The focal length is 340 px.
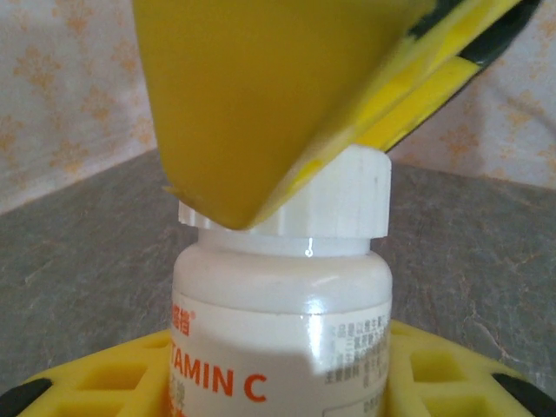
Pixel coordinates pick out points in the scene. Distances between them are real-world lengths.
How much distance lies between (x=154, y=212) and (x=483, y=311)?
0.38 m

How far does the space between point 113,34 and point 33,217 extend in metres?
0.30

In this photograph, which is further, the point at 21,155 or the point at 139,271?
the point at 21,155

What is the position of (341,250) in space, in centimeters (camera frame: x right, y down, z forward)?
(1.2, 0.7, 6.0)

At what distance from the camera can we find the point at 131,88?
0.57 meters

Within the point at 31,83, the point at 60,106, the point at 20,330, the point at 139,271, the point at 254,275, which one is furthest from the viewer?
the point at 60,106

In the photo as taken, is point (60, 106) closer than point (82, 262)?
No

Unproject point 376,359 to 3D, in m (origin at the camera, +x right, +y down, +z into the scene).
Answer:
(0.018, 0.026, 0.059)

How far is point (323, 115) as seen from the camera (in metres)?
0.04

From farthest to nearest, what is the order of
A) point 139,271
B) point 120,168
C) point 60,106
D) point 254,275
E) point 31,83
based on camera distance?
point 120,168 → point 60,106 → point 31,83 → point 139,271 → point 254,275

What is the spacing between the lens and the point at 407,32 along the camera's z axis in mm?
31

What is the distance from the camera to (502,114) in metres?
0.52

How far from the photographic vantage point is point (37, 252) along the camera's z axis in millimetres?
369

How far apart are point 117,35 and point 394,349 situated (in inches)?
23.99

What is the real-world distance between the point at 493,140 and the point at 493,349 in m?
0.40

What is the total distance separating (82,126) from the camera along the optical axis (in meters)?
0.51

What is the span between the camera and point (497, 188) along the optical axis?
1.640 ft

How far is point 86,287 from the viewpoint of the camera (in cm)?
32.3

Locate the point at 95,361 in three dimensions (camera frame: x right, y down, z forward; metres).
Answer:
(-0.036, 0.031, 0.068)

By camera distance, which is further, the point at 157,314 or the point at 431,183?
the point at 431,183

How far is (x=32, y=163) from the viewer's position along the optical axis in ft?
1.51

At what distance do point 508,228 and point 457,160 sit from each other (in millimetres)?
211

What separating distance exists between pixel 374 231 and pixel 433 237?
1.216 feet
